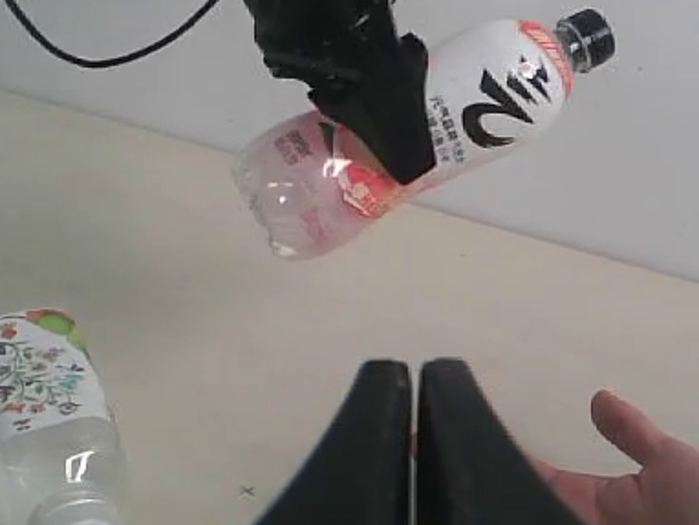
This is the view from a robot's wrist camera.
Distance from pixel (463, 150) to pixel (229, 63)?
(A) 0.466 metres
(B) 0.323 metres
A
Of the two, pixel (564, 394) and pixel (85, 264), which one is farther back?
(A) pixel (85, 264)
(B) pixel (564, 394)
A
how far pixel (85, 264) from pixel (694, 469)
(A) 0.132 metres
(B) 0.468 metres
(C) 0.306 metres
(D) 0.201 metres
B
